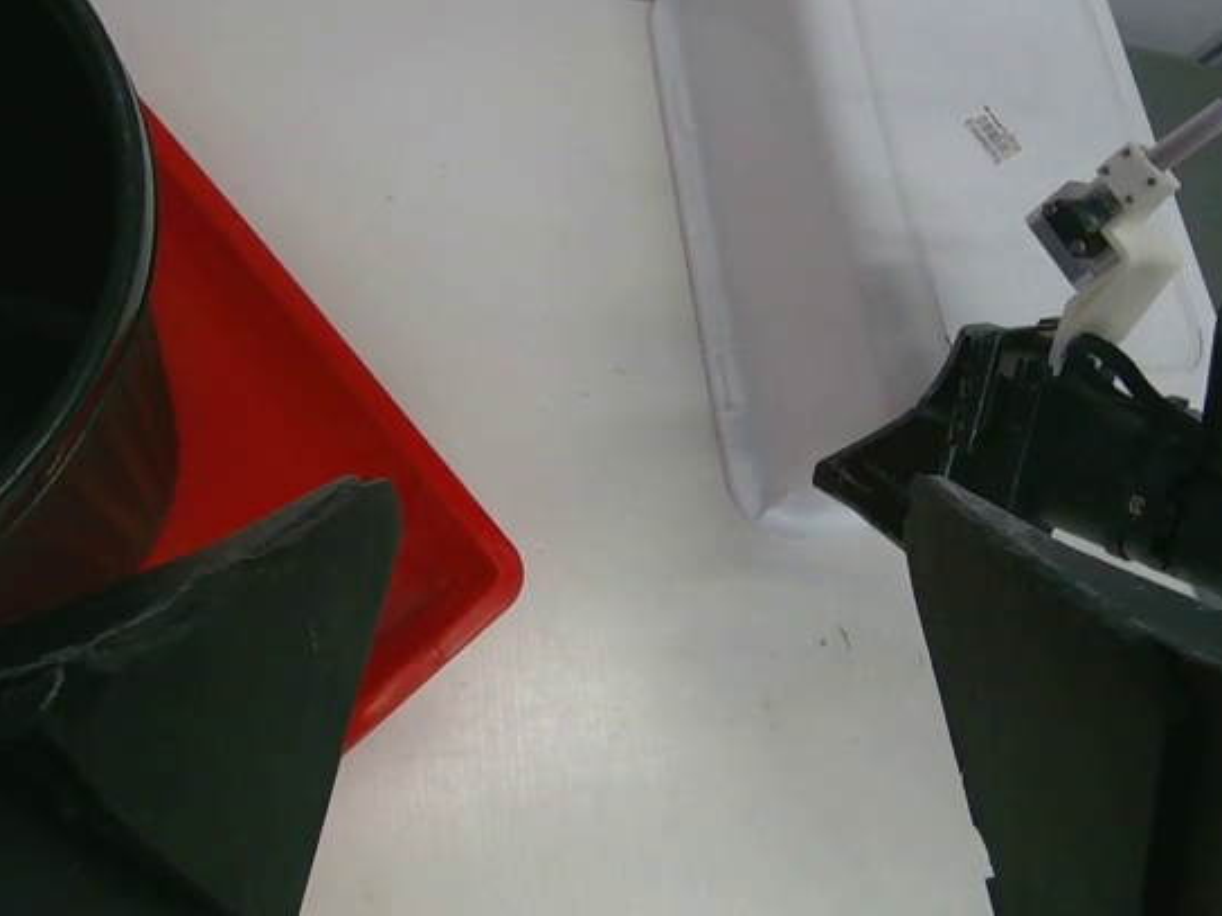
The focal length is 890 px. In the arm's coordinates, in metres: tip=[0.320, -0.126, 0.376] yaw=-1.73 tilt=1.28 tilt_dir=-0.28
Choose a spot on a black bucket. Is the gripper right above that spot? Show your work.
Black bucket: at (25, 286)
Spot straight below the gripper: (420, 642)
Error right in the image ≈ -0.202 m
Error up in the image ≈ 0.163 m
Image right, in the arm's axes = (cos(yaw), sin(yaw)) = (cos(-1.73), sin(-1.73)) = (-0.159, -0.987)
Image up, in the arm's axes = (-sin(yaw), cos(yaw)) = (0.987, -0.159)
Move = error right × image right + error up × image up = -0.202 × (-0.159, -0.987) + 0.163 × (0.987, -0.159) = (0.193, 0.173) m
Goal = tip + move = (0.320, -0.126) + (0.193, 0.173) = (0.513, 0.047) m
Distance to move = √(0.193² + 0.173²) = 0.259 m
Lined up (within 0.02 m)? 0.259 ≥ 0.02, so no
